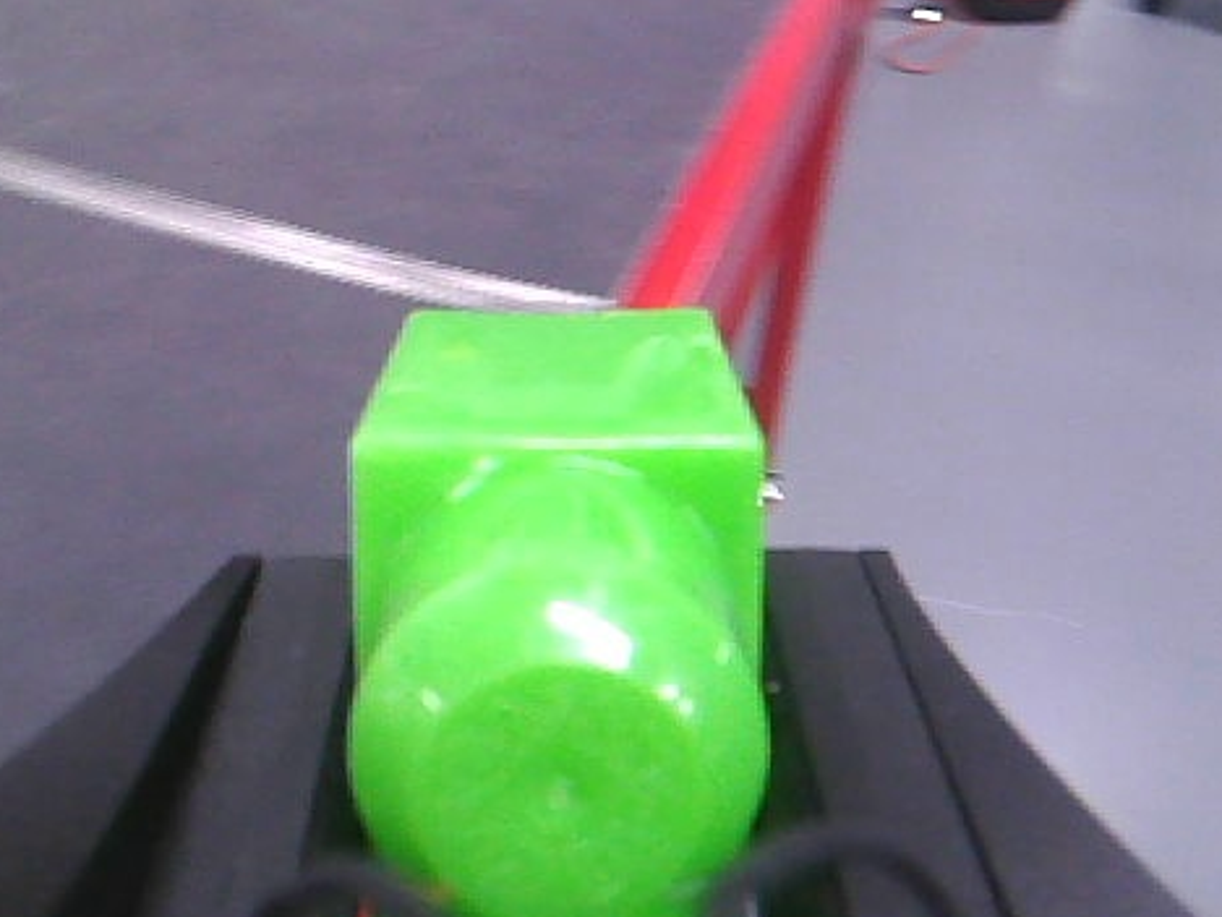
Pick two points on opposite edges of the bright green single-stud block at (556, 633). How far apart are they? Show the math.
Physical size ≈ 3.1 cm
Opposite edges: (356, 633), (758, 633)
Size in pixels = 758 - 356 = 402 px
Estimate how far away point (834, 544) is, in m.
1.452
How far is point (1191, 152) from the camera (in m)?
2.183
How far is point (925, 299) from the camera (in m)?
1.885
